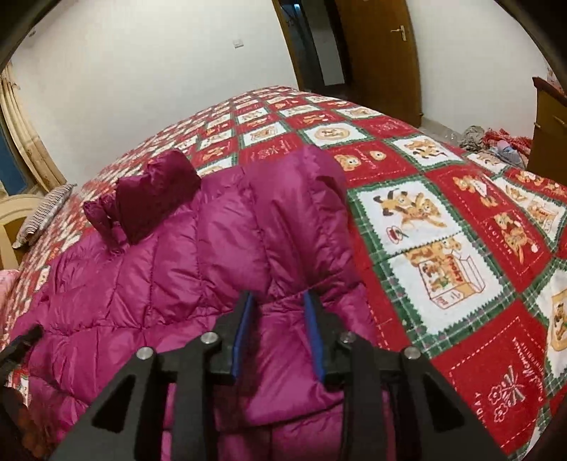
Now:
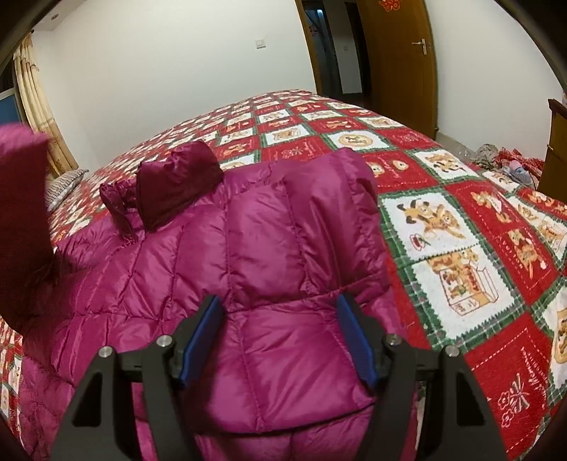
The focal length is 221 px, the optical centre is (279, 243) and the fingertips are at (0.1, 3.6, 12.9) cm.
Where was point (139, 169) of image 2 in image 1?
[117, 185]
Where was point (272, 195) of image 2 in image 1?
[239, 201]
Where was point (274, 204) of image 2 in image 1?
[240, 210]
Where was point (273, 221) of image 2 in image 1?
[240, 227]
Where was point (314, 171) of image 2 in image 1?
[275, 173]
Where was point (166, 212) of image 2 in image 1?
[146, 224]
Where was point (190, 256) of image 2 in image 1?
[165, 266]
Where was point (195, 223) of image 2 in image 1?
[169, 234]
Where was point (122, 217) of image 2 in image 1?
[107, 232]
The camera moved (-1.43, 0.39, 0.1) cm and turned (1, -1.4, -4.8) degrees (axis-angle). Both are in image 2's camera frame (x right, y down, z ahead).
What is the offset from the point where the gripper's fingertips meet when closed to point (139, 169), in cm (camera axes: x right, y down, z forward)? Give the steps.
Same point in image 1: (117, 185)
Lens distortion: too large to triangulate
Estimated depth ~ 17.1 cm
Right of the camera ~ -13.3 cm
Down from the camera ~ -7.1 cm
From the fingertips = (right, down, depth) - fingertips = (-13.3, -7.1, 17.1) - (0.1, 3.6, 12.9) = (-13.4, -10.7, 4.2) cm
Would closing now pinch that exact spot? no
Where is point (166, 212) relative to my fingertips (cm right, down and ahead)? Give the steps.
Same point in image 1: (146, 224)
Lens distortion: too large to triangulate
Estimated depth ~ 19.6 cm
Right of the camera ~ -11.1 cm
Down from the camera ~ -3.0 cm
From the fingertips = (right, down, depth) - fingertips = (-11.1, -3.0, 19.6) - (0.1, 3.6, 12.9) = (-11.2, -6.6, 6.7) cm
Would closing now pinch that exact spot? no
